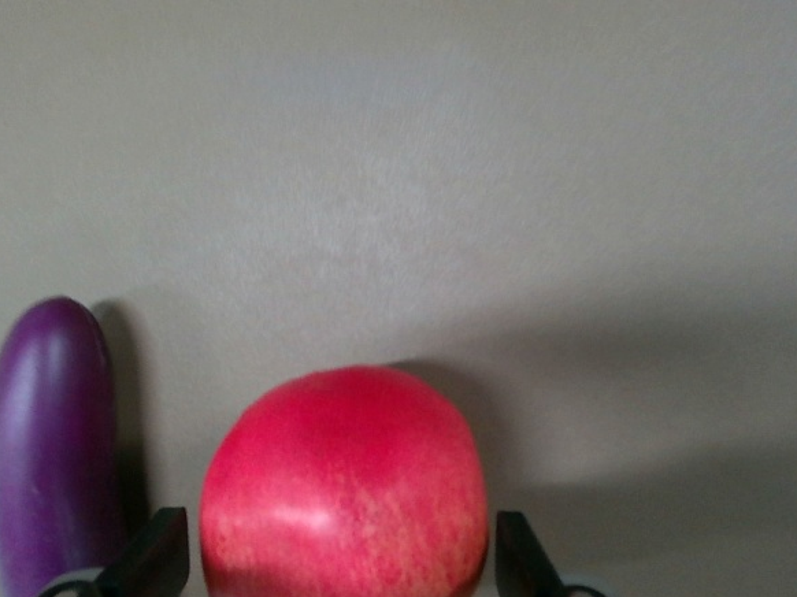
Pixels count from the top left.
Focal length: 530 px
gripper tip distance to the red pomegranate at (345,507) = 2.4 inches
